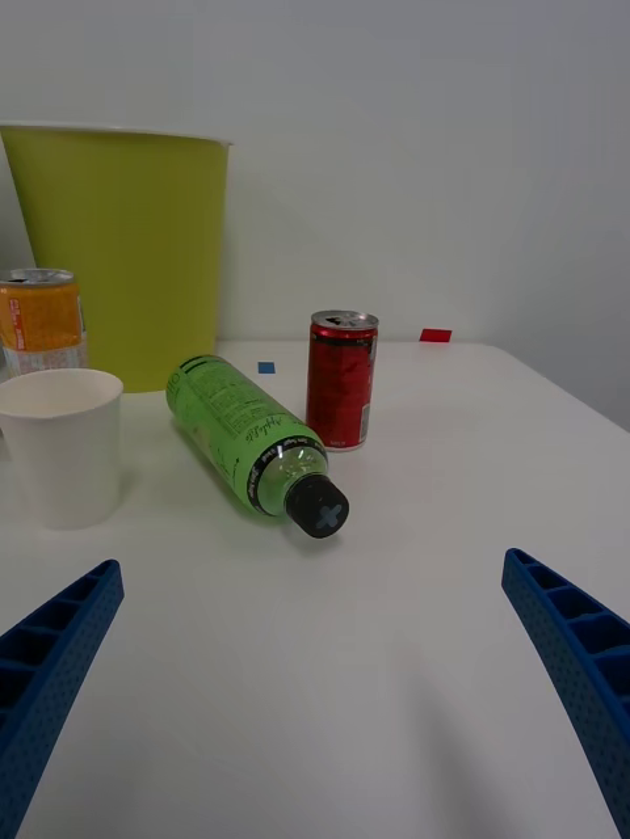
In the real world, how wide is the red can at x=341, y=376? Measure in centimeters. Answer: The red can at x=341, y=376: about 5.0 centimeters.
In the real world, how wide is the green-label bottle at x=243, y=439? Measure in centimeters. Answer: The green-label bottle at x=243, y=439: about 6.4 centimeters.
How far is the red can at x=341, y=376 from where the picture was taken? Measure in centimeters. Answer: Around 38.7 centimeters.
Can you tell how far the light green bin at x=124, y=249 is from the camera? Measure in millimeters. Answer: About 439 millimeters.
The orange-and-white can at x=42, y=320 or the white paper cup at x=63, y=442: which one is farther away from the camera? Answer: The orange-and-white can is farther.
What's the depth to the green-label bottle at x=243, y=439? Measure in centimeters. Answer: About 31.3 centimeters.
